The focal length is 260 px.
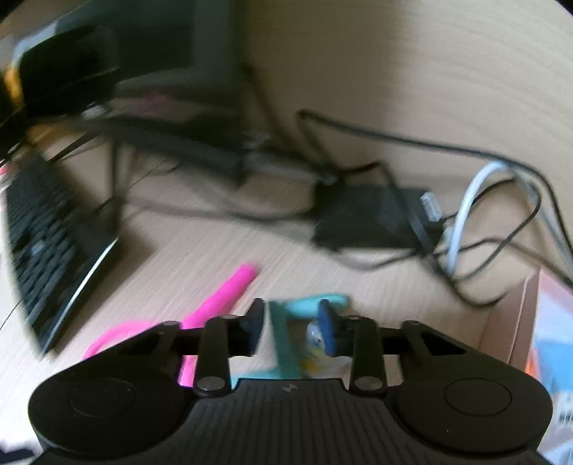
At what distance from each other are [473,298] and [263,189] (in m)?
0.220

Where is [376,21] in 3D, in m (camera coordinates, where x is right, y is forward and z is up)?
(0.066, 0.151, 0.171)

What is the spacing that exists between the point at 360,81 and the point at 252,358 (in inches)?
9.21

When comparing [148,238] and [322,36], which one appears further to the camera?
[148,238]

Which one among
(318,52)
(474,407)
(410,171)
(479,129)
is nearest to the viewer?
(474,407)

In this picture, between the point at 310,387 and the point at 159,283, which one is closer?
the point at 310,387

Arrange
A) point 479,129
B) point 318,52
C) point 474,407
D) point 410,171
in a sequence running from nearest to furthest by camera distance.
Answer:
point 474,407 < point 479,129 < point 318,52 < point 410,171

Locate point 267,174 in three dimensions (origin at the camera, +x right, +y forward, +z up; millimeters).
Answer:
(-25, 278, 70)

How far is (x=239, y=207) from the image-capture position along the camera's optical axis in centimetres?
25.1

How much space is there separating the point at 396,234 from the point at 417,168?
7.9cm

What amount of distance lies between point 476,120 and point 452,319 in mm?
159

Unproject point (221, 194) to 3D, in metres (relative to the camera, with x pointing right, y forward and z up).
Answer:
(-0.071, 0.263, 0.046)

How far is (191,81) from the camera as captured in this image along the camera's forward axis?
109 mm

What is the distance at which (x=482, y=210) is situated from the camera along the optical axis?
204mm

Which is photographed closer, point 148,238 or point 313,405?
point 313,405

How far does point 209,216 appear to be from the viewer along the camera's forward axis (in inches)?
9.64

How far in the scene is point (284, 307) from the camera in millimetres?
179

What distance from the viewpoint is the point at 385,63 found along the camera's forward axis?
0.173 metres

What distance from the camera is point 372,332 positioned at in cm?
8.4

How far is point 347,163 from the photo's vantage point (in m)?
0.262

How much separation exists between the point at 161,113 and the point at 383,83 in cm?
17.2

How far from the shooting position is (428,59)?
151 mm
